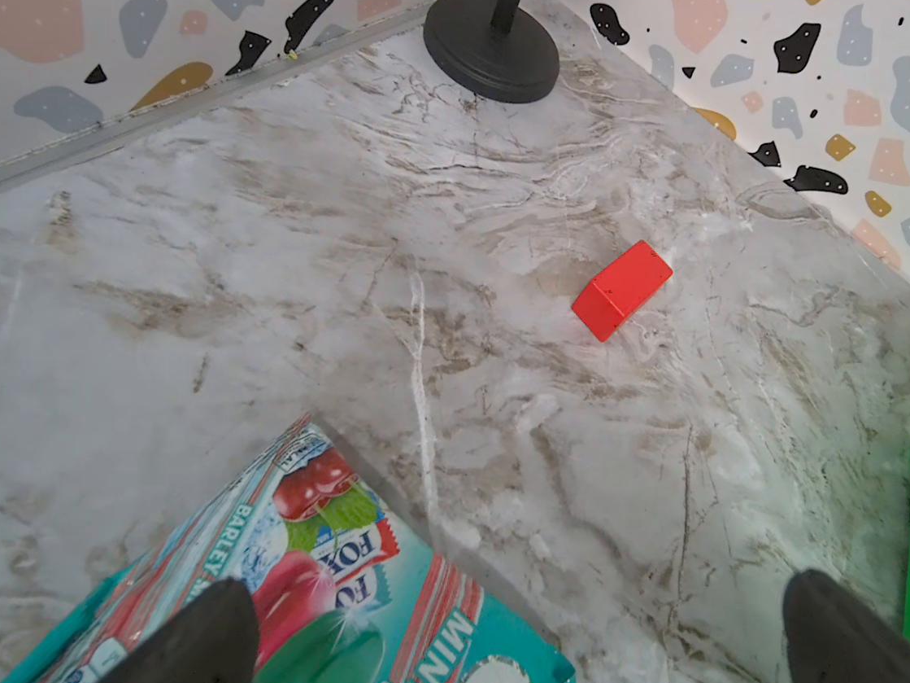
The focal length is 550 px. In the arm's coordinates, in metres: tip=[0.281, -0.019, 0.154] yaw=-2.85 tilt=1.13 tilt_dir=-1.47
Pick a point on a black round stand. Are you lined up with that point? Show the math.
Black round stand: at (498, 63)
Spot straight below the gripper: (387, 660)
Offset right in the picture ≈ 0.033 m
Offset up in the picture ≈ 0.351 m
Picture right, in the arm's axes = (cos(yaw), sin(yaw)) = (cos(-2.85), sin(-2.85)) = (-0.958, -0.287)
Picture up, in the arm's axes = (-sin(yaw), cos(yaw)) = (0.287, -0.958)
Move = offset right × picture right + offset up × picture up = 0.033 × (-0.958, -0.287) + 0.351 × (0.287, -0.958) = (0.069, -0.346) m
Target = tip + move = (0.281, -0.019) + (0.069, -0.346) = (0.350, -0.365) m
Distance to move = √(0.069² + (-0.346)²) = 0.353 m
Lined up (within 0.02 m)? 0.353 ≥ 0.02, so no
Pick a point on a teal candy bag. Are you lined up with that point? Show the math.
Teal candy bag: at (400, 667)
Spot straight below the gripper: (387, 660)
Offset right in the picture ≈ 0.005 m
Offset up in the picture ≈ -0.001 m
Picture right, in the arm's axes = (cos(yaw), sin(yaw)) = (cos(-2.85), sin(-2.85)) = (-0.958, -0.287)
Picture up, in the arm's axes = (-sin(yaw), cos(yaw)) = (0.287, -0.958)
Move = offset right × picture right + offset up × picture up = 0.005 × (-0.958, -0.287) + (-0.001) × (0.287, -0.958) = (-0.005, 0.000) m
Target = tip + move = (0.281, -0.019) + (-0.005, 0.000) = (0.276, -0.019) m
Distance to move = √((-0.005)² + 0.000²) = 0.005 m
Lined up (within 0.02 m)? 0.005 < 0.02, so yes
